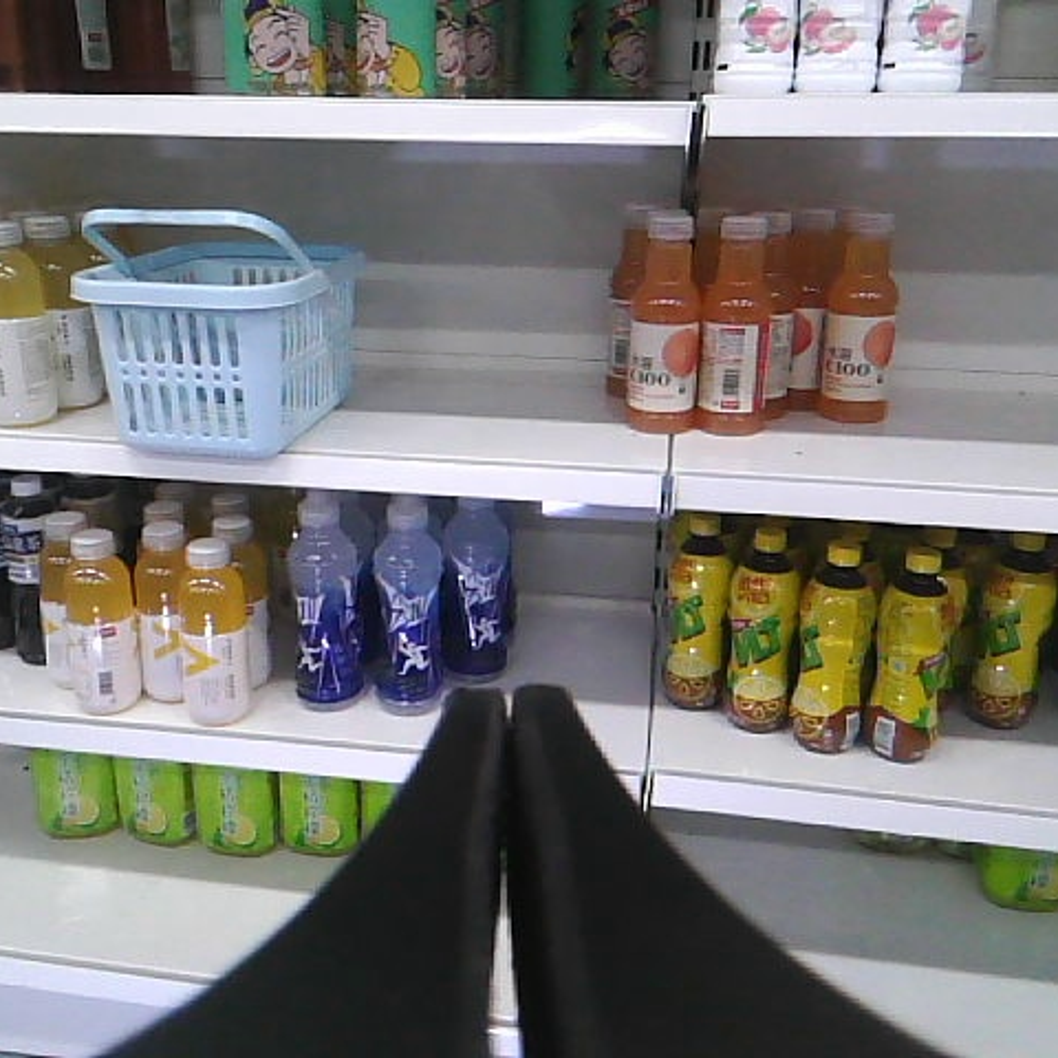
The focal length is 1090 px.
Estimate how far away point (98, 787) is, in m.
1.309
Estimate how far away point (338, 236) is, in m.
1.260
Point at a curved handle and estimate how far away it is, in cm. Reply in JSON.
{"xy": [102, 219], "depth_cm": 89.1}
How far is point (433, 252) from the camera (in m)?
1.243
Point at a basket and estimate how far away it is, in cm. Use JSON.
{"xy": [225, 336], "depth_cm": 89.8}
